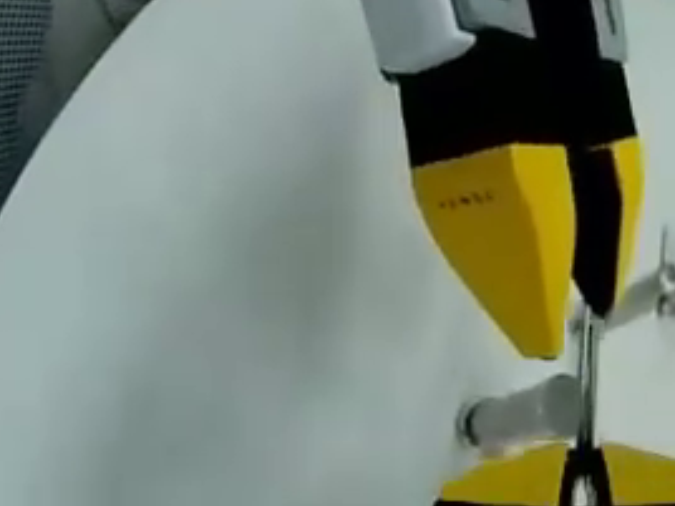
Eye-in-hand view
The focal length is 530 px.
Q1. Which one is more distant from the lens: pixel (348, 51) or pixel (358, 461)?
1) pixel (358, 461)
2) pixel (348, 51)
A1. 2

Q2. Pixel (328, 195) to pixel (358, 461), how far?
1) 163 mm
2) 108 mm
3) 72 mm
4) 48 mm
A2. 2

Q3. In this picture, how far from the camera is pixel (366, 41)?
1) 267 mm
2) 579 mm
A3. 1

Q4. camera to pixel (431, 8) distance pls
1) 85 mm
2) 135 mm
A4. 1

